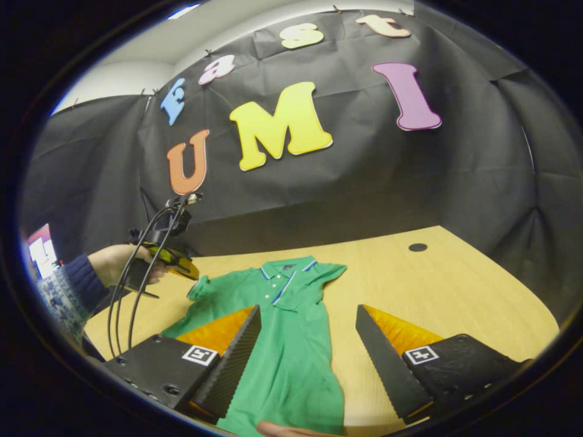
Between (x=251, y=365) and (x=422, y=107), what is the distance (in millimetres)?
805

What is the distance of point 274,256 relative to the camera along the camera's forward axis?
2.154ft

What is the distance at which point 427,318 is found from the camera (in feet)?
0.676

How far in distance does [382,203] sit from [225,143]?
24.83 inches

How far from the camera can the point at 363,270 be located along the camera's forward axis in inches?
16.38

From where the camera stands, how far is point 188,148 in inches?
29.57

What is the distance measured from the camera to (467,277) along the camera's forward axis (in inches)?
9.58

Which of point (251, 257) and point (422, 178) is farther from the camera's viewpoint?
point (251, 257)

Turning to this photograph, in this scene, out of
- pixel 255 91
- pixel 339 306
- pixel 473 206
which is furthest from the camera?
pixel 255 91

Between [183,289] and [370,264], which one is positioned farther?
[183,289]

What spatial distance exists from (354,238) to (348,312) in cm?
35.7

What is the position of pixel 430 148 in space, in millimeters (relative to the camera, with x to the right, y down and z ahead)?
(406, -244, 435)

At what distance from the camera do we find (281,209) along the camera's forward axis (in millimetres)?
649

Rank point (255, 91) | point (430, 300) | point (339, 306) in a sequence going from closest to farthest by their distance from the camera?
point (430, 300) < point (339, 306) < point (255, 91)

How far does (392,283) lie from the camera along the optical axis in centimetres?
33.1

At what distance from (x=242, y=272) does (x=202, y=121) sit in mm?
753

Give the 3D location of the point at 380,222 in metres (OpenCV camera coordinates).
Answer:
(0.280, 0.013, 0.570)

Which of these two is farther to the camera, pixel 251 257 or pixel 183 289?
pixel 251 257

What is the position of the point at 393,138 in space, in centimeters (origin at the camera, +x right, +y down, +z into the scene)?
(29.2, -27.2, 46.7)

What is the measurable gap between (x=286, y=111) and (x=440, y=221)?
67.1 centimetres

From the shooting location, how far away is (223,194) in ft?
2.343

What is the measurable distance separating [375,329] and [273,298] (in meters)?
0.322

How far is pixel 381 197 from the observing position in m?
0.540
